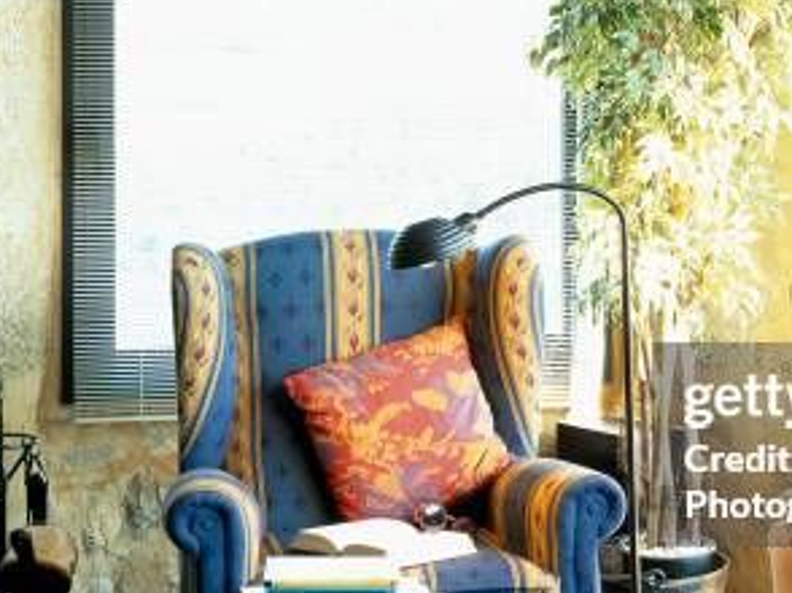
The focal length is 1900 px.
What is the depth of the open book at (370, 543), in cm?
355.7
